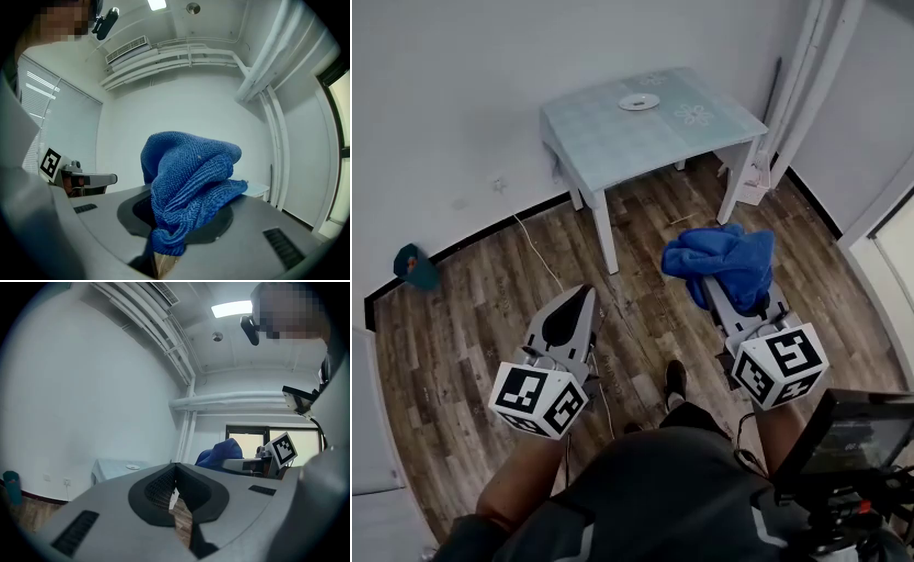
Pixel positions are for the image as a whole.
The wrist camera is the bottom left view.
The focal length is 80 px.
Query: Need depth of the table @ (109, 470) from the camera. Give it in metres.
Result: approx. 0.605 metres
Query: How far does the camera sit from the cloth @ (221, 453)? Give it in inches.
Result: approx. 7.2 inches
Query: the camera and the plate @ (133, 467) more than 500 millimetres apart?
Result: yes
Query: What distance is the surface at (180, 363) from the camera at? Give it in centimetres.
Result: approx. 163.5 centimetres
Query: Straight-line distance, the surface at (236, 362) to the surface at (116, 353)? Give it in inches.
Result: approx. 99.6 inches
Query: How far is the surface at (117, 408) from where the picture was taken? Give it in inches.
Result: approx. 37.8 inches
